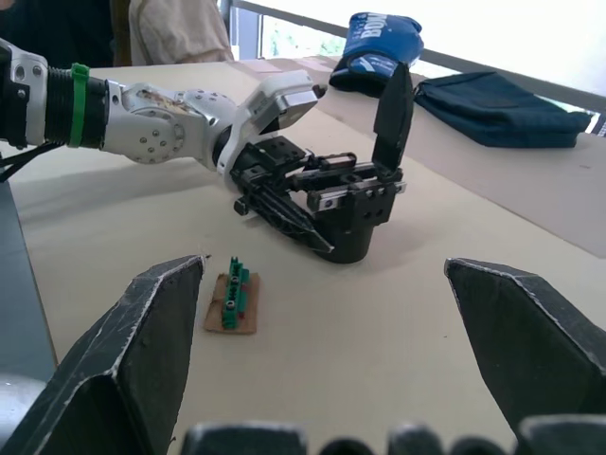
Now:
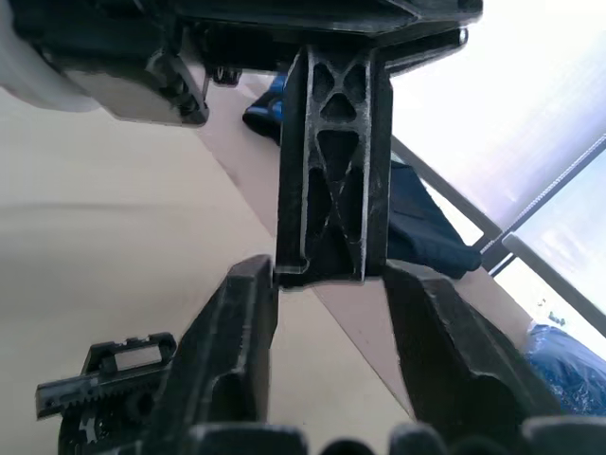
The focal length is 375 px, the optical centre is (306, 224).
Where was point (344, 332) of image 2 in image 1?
[463, 186]
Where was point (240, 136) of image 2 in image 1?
[334, 97]
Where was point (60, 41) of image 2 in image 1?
on the gripper
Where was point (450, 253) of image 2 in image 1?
[552, 119]
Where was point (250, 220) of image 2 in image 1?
[362, 138]
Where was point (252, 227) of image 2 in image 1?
[365, 142]
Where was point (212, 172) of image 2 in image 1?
[321, 118]
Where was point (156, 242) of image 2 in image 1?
hidden
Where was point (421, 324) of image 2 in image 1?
on the gripper
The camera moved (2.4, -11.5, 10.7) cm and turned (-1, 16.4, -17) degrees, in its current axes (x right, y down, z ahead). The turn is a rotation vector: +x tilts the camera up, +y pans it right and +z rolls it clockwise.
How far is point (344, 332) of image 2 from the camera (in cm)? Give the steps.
Match in image 1: (463, 186)
Lens distortion: small
Corrected for the turn = (463, 186) rotated by (1, -16.4, 17) degrees = (354, 211)
Parallax in y = 211 - 332 = -121 px
Pixels from centre = 211 - 224 = -13 px
Depth = (focal length × move down - pixels from centre × move ahead) / parallax = (375 × (-11.5) - (-13) × 10.7) / (-121) = (-4312.5 - (-139.1)) / (-121) = -4173.4 / (-121) = 34.5 cm
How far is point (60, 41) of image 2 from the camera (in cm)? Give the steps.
Match in image 1: it moves with the camera, so can't triangulate
Depth ≈ 8.1 cm
